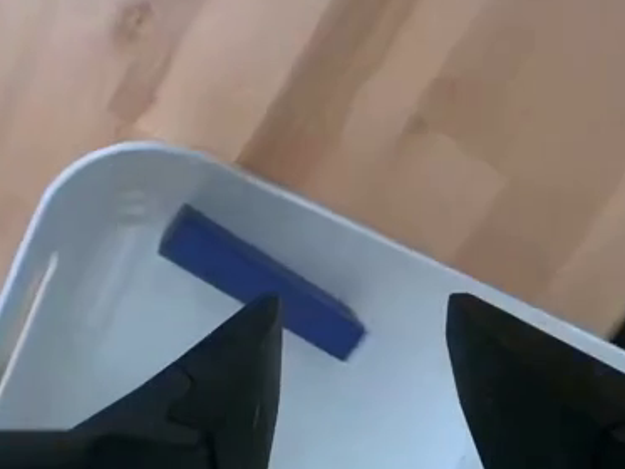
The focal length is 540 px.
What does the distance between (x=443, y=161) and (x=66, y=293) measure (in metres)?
0.147

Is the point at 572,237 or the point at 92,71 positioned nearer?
the point at 92,71

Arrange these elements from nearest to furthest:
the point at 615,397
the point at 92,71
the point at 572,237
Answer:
1. the point at 615,397
2. the point at 92,71
3. the point at 572,237

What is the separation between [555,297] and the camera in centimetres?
23.4

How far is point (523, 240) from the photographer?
0.735ft

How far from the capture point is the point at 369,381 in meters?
0.227

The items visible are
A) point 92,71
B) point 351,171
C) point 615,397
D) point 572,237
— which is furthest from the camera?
point 572,237

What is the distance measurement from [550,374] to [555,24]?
6.93 inches

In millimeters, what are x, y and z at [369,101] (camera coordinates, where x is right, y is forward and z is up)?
(21, 197, 49)

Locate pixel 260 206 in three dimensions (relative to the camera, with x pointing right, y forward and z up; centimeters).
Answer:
(-1.9, 20.0, 1.0)

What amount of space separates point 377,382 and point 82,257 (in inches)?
4.98

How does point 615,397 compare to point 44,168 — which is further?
point 44,168

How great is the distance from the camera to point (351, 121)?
198mm

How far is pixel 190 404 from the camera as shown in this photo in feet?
0.207

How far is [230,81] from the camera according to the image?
7.37 inches

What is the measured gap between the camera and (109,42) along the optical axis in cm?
17.7

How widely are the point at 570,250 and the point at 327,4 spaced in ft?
0.465

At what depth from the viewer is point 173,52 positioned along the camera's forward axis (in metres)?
0.181

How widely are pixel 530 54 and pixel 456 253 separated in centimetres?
8.1

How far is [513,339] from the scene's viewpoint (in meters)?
0.081

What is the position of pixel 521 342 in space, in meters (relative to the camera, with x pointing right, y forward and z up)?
(0.031, 0.079, -0.016)

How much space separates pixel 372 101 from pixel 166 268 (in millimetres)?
97

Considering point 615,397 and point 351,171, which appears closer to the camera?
point 615,397
